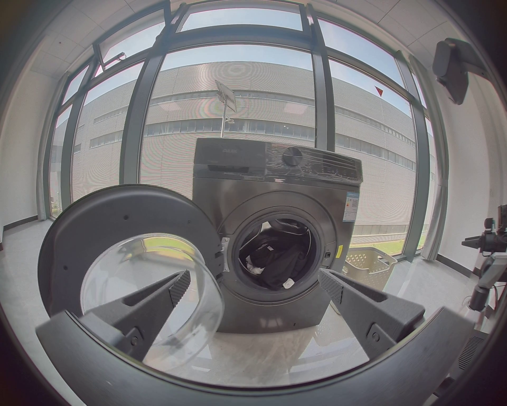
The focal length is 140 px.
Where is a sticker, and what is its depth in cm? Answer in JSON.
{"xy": [352, 196], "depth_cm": 43.3}
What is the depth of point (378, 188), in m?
0.961
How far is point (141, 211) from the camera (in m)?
0.190
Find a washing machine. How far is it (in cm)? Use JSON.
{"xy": [287, 193], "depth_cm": 41.6}
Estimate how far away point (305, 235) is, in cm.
50.9
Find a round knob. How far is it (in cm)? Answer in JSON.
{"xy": [293, 157], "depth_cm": 39.1}
